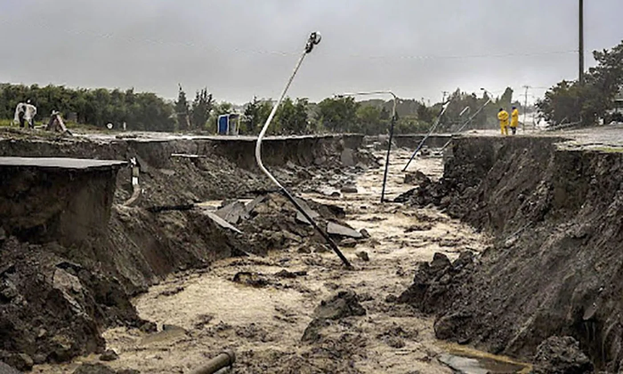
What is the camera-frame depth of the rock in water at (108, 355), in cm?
734.0
